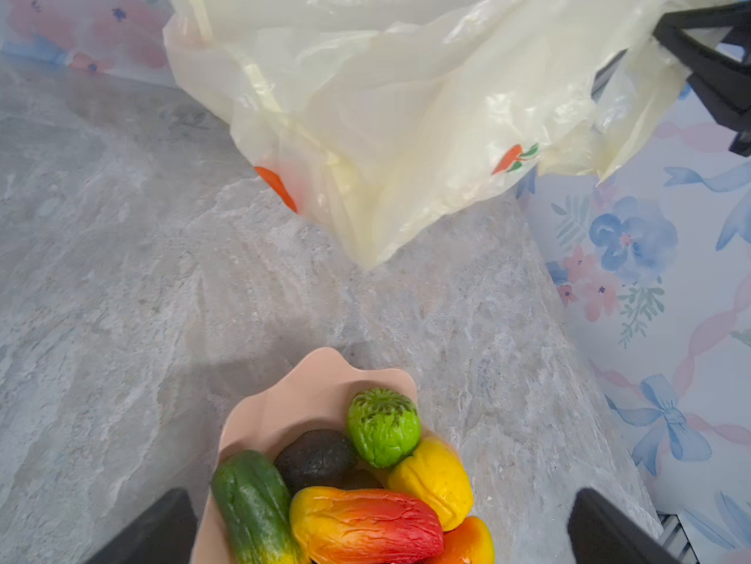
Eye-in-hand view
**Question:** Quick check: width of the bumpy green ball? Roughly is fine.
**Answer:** Approx. 6 centimetres

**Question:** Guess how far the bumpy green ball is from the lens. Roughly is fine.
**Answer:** Approx. 35 centimetres

